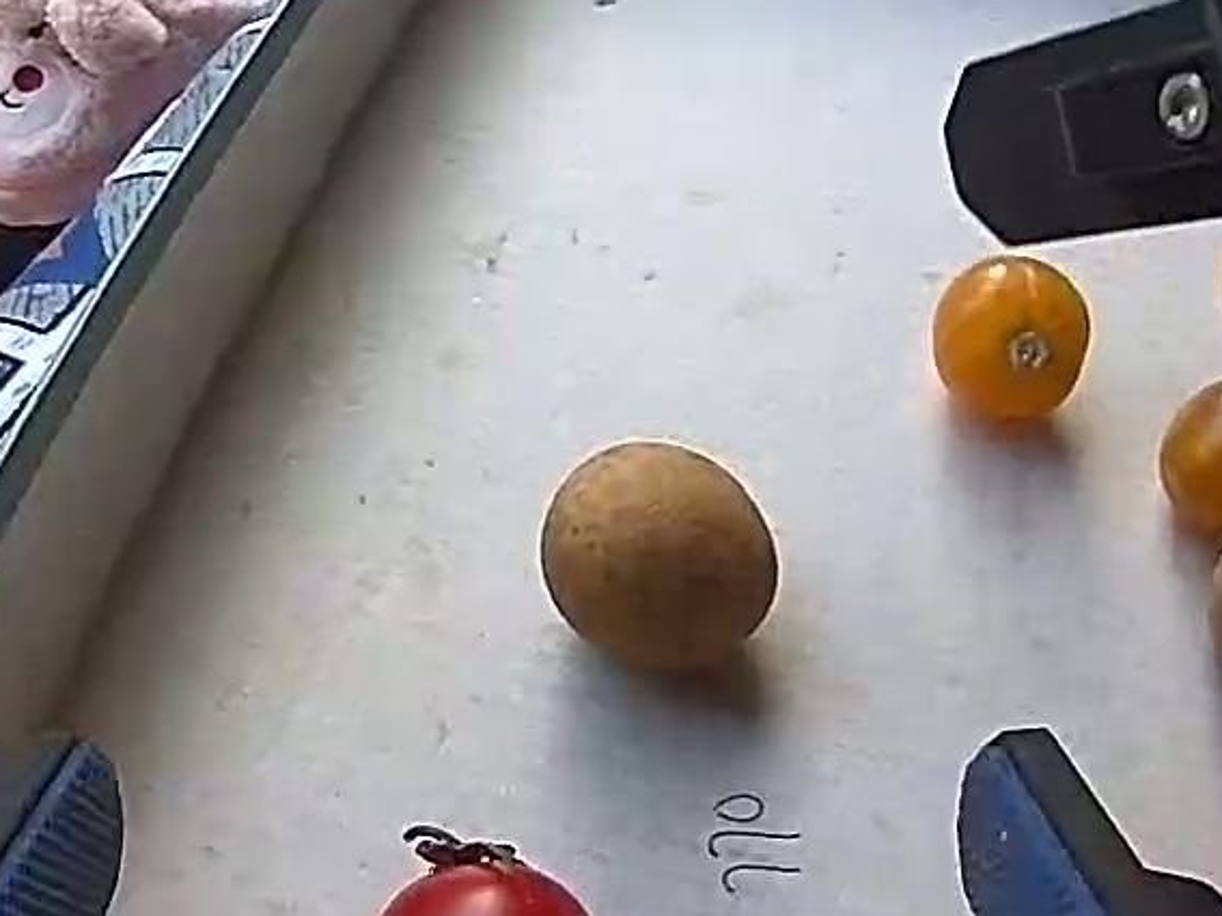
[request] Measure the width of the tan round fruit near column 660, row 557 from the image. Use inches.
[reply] 1.1 inches
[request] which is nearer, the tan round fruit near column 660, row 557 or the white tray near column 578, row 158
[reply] the tan round fruit
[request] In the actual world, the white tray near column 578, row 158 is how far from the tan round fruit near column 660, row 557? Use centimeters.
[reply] 8.8 centimeters
